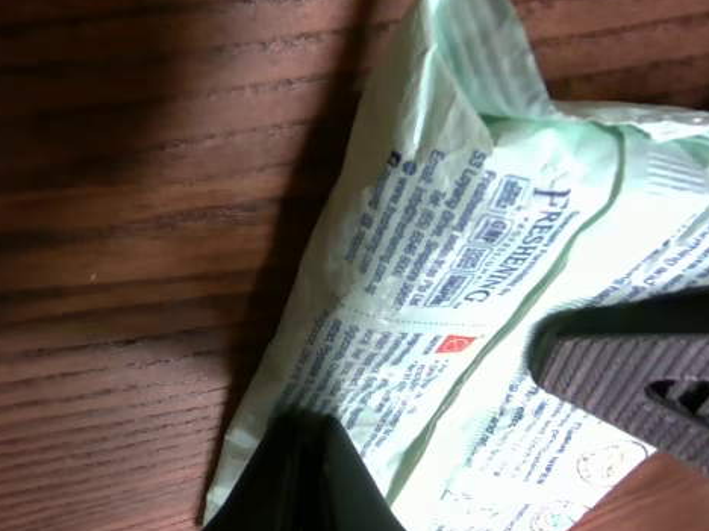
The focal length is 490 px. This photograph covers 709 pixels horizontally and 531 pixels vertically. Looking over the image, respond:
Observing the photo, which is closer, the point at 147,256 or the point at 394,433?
the point at 147,256

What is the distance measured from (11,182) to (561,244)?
0.254ft

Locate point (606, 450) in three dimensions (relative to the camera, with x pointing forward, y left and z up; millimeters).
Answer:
(108, -53, -39)

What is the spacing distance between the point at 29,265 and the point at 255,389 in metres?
0.045

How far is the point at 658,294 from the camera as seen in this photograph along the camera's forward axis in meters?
0.085

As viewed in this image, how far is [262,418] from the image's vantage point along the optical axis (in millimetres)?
93

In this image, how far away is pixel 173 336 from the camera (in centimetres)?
8.6

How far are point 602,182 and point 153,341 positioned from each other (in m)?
0.075

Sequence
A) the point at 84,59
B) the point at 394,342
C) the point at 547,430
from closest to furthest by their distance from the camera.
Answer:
1. the point at 84,59
2. the point at 394,342
3. the point at 547,430

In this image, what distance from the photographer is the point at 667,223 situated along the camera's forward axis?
7.6 centimetres

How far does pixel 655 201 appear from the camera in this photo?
2.87 inches

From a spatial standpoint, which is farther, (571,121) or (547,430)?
(547,430)

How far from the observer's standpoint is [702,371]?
7.5cm

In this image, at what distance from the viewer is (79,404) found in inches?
3.37

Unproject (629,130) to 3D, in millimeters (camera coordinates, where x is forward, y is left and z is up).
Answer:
(71, -38, 19)

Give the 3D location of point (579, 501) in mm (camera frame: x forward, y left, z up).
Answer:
(119, -52, -55)

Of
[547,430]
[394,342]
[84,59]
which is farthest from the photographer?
[547,430]

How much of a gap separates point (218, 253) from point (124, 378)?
0.031 m

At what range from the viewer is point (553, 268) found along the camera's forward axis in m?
0.077

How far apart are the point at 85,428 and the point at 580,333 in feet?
0.296

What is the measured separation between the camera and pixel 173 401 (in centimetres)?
9.5

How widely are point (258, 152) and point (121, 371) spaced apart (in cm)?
4.7
